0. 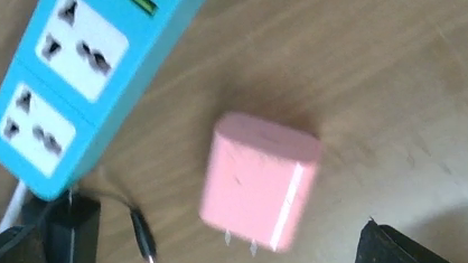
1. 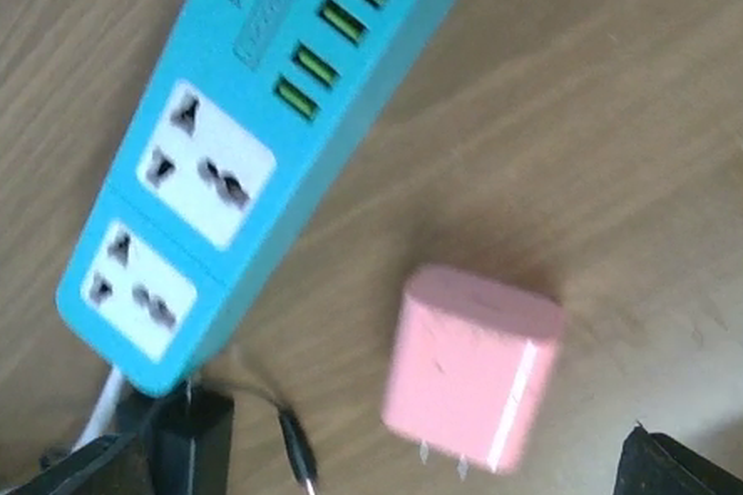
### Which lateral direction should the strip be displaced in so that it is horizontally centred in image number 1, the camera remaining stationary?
right

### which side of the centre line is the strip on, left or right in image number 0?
left

